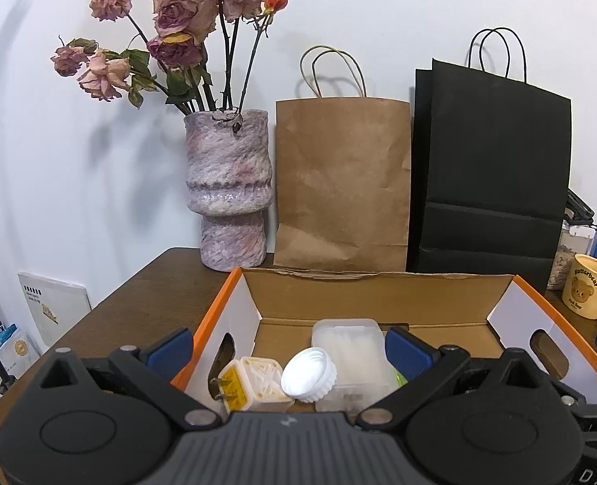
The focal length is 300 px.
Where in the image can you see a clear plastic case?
[351,349]

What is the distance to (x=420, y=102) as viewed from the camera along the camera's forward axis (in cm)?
38.4

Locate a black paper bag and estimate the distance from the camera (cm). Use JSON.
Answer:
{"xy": [489, 175], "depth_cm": 35.2}

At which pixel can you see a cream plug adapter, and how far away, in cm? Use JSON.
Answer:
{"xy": [251, 383], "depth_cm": 18.7}

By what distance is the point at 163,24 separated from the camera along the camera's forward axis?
0.816 ft

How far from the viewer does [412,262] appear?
430 millimetres

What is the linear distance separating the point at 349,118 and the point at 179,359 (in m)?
0.397

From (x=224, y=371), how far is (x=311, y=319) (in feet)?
0.480

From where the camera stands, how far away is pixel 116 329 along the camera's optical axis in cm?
30.6

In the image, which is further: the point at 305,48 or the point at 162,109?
the point at 162,109

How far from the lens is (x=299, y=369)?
0.206 metres

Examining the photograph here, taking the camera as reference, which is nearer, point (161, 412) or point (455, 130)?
point (161, 412)

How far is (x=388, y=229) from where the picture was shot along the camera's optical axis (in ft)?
1.424

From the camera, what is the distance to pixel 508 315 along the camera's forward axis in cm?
28.3

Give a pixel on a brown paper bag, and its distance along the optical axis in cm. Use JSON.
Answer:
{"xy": [342, 180], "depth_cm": 43.3}

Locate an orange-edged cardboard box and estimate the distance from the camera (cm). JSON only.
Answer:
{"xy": [377, 297], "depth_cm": 31.7}

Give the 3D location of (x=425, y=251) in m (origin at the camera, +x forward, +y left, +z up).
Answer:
(0.399, -0.179, -0.012)

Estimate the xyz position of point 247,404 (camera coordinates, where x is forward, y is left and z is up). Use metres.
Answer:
(0.177, 0.033, -0.107)

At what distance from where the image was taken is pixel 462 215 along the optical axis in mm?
376

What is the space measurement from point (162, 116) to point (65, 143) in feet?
1.021

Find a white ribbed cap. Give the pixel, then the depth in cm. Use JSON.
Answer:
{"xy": [308, 375], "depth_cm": 19.8}

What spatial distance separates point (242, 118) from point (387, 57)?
0.265 meters

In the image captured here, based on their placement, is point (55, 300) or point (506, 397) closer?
point (506, 397)
